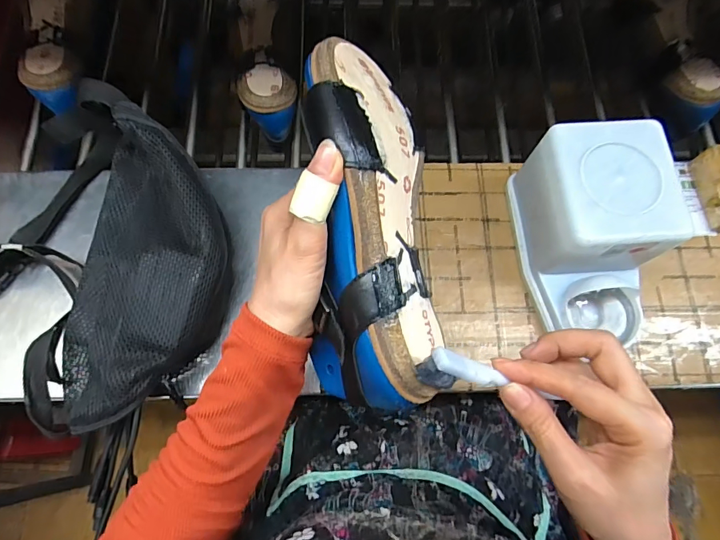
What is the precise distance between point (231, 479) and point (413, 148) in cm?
24.3

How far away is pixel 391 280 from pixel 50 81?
0.497m

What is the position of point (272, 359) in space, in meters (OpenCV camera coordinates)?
(-0.051, 0.052, 0.249)

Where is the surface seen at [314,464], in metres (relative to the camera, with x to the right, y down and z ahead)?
(-0.039, 0.170, 0.373)

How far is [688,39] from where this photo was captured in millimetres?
511

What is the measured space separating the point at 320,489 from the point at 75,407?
0.671ft

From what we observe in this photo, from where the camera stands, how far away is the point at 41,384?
33.7 centimetres

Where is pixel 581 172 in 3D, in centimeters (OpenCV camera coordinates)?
(17.7, -7.8, 34.1)

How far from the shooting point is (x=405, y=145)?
0.880 ft

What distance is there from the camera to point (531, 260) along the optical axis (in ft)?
1.333

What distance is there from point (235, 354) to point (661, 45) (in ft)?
1.983

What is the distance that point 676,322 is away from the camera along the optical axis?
0.410 m

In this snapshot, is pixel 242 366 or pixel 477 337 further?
pixel 477 337

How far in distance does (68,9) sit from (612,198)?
0.642m

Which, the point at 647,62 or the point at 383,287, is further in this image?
the point at 647,62

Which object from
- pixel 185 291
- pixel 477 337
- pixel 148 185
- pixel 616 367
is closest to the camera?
pixel 616 367

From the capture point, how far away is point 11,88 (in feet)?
1.783

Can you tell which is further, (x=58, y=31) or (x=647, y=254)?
(x=58, y=31)

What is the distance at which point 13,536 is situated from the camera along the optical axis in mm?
1078

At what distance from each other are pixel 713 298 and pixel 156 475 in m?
0.509

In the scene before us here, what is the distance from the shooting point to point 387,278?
0.239m

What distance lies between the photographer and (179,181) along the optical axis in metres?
0.341

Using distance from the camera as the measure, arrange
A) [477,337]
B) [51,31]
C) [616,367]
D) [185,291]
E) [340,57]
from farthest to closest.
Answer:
[51,31]
[477,337]
[185,291]
[340,57]
[616,367]
